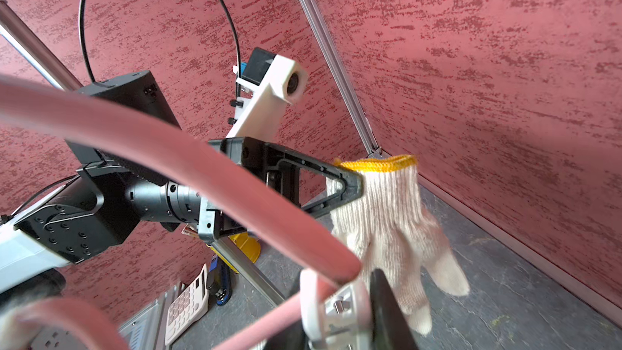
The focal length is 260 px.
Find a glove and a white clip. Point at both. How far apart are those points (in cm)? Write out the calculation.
Glove: pixel (385, 226), depth ≈ 19.0 cm
White clip: pixel (337, 320), depth ≈ 7.3 cm
Offset across the image ≈ 3.6 cm
Depth offset = 19.0 - 7.3 = 11.7 cm
Total distance = √(offset across the image² + depth offset²) = √(3.6² + 11.7²) = 12.2 cm
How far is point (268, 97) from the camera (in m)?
0.218
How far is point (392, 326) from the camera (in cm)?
6.7
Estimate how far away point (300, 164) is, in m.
0.196
